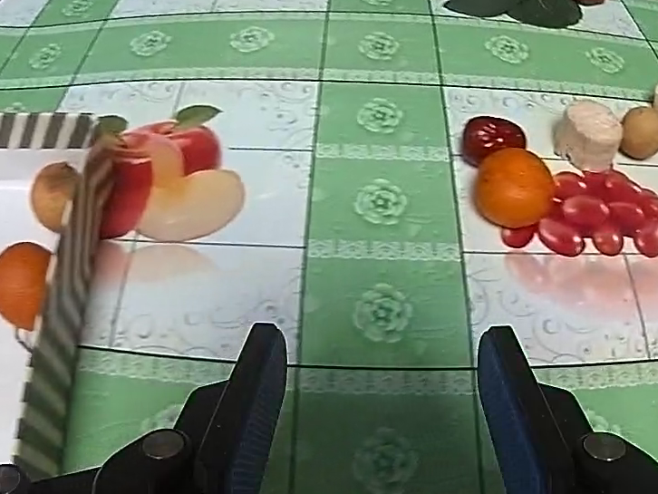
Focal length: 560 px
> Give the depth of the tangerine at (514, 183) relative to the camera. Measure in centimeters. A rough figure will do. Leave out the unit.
20
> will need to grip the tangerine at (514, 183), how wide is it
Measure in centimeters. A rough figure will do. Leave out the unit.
3
